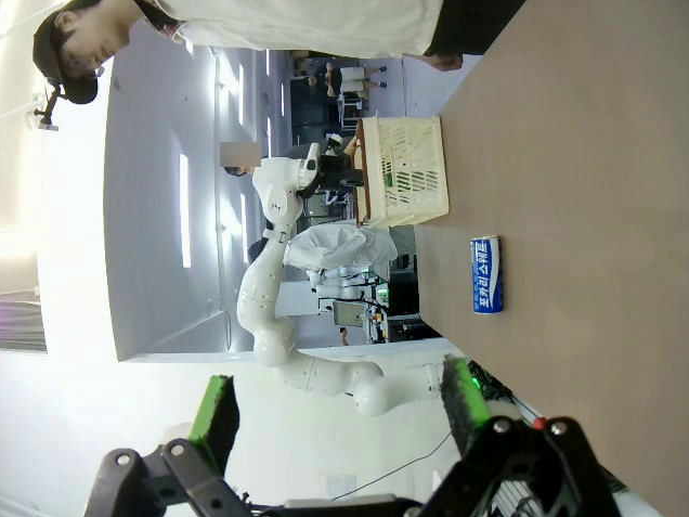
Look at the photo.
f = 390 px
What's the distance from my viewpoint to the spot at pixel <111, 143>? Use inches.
84.8
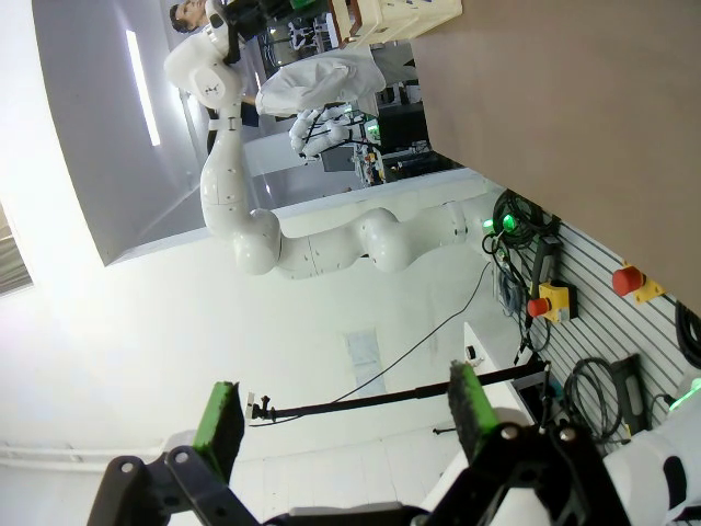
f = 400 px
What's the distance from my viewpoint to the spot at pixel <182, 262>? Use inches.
78.9
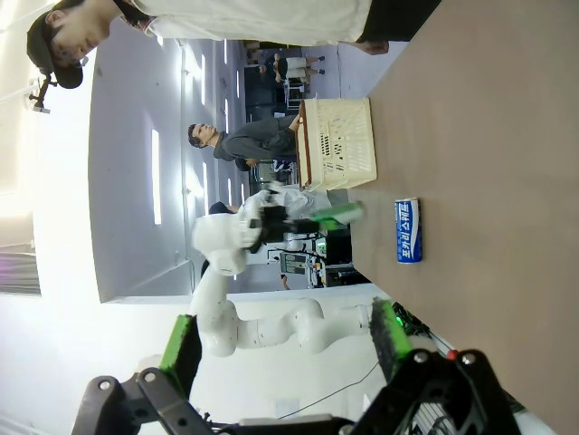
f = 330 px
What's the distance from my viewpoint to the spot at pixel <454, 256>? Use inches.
20.1
